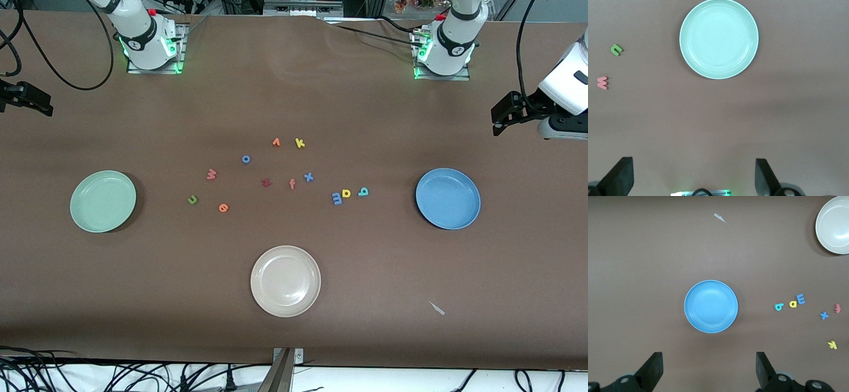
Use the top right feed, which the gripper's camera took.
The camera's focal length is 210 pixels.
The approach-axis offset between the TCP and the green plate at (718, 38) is 39 centimetres.
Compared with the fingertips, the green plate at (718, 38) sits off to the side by 4 centimetres right.
